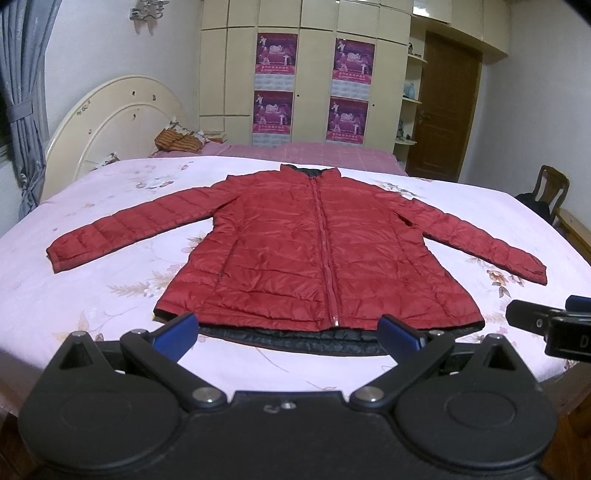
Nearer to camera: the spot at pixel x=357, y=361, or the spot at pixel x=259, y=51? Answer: The spot at pixel x=357, y=361
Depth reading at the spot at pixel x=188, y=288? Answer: 378 millimeters
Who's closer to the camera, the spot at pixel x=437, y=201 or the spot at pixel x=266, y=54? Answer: The spot at pixel x=437, y=201
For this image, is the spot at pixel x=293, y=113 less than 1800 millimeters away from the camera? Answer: No
